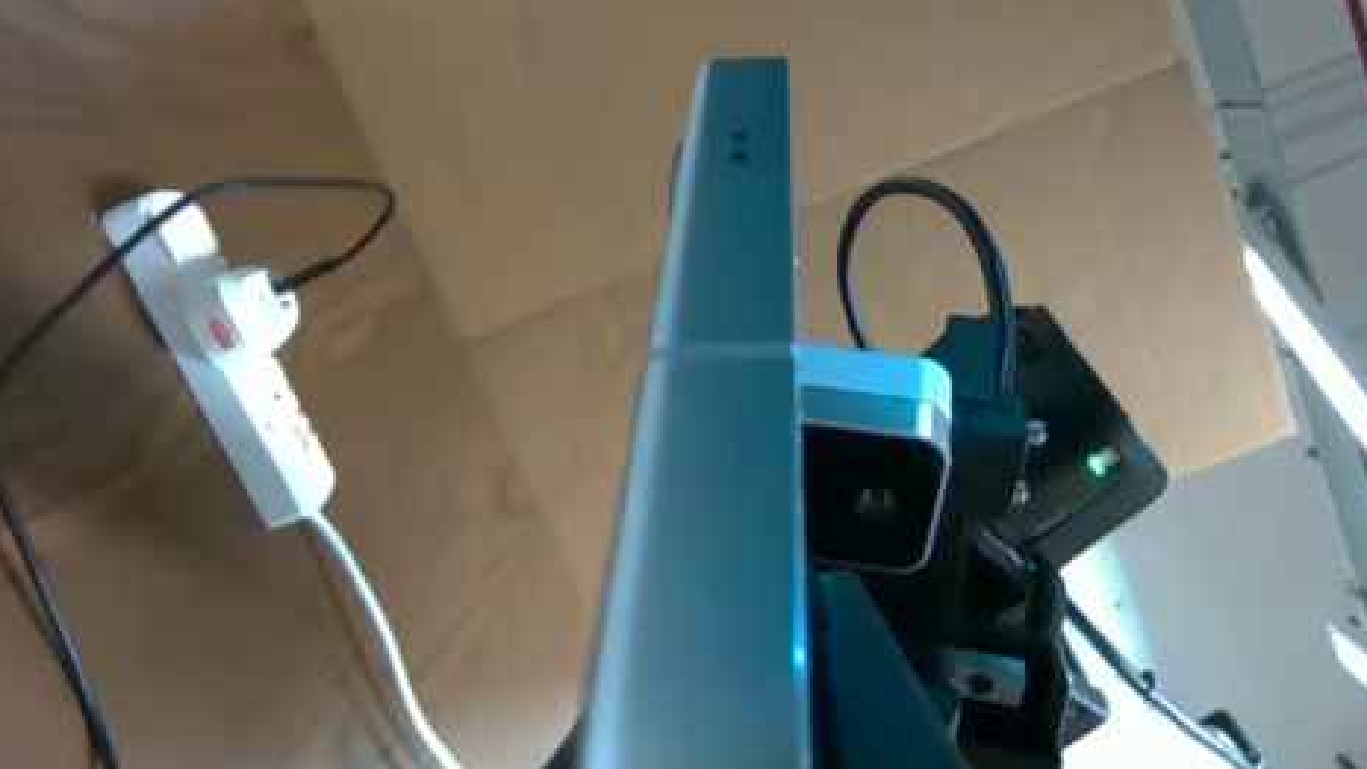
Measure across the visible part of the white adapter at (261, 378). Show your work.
Actual span ≈ 18.6 cm
Edge pixels: (173, 218), (325, 494)
Apparent span = √((325 - 173)² + (494 - 218)²) = 315 px
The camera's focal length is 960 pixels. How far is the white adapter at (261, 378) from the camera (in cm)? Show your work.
Depth = focal length × actual span / apparent span = 960 × 18.6 / 315 = 56.7 cm
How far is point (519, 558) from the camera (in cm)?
93.5
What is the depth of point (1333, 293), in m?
3.23
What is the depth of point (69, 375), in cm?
46.1
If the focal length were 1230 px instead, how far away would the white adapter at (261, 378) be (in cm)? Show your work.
Depth = focal length × actual span / apparent span = 1230 × 18.6 / 315 = 72.6 cm
